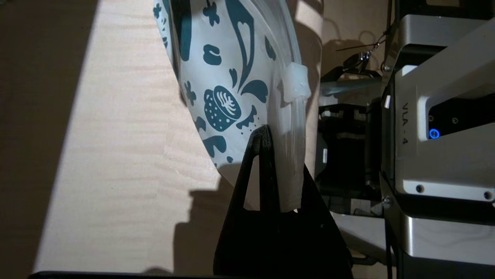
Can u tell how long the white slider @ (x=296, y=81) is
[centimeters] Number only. 1.2
